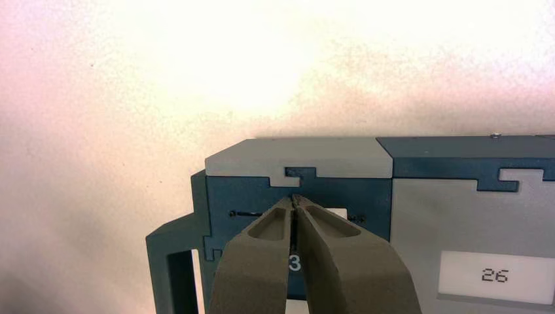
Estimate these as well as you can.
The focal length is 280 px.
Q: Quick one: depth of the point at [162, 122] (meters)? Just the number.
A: 0.257
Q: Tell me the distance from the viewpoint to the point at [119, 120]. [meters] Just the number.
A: 0.267
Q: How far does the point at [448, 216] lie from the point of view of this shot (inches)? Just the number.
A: 5.3
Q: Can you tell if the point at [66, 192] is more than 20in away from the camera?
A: No.
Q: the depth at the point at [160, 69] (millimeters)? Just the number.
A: 247
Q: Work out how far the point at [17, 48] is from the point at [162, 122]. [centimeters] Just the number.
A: 17.3
